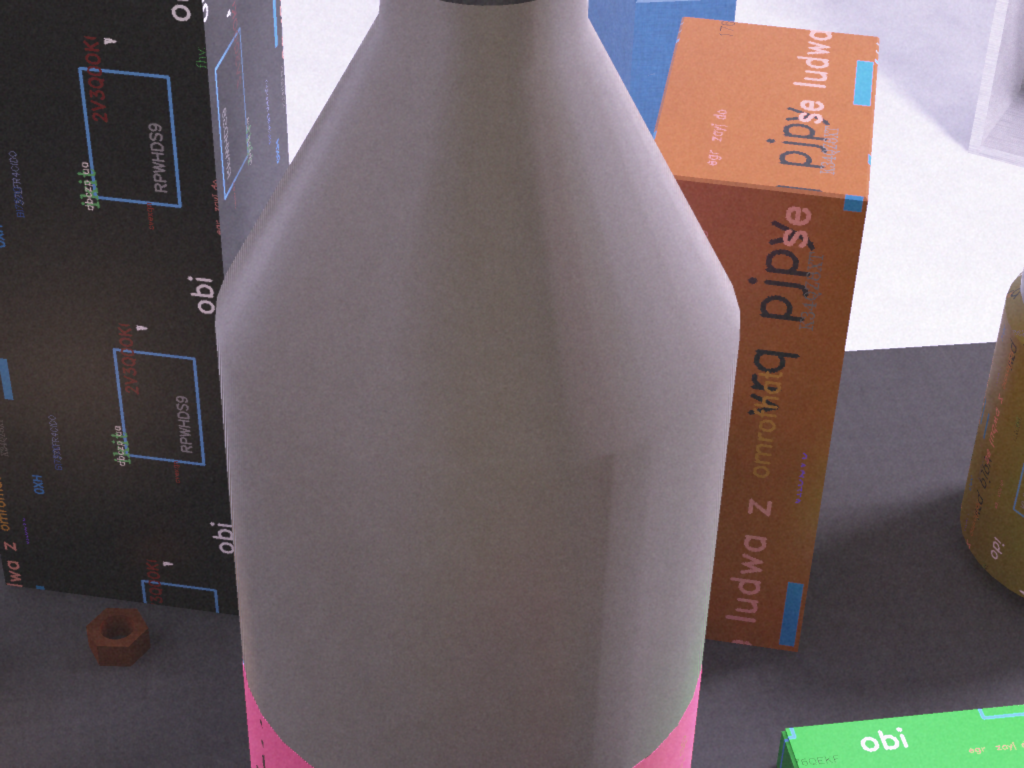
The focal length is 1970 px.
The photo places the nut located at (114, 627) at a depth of 592 mm.
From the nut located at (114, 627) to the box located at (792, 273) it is 231 mm.
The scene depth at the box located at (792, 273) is 514 mm.
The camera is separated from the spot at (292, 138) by 2439 mm.
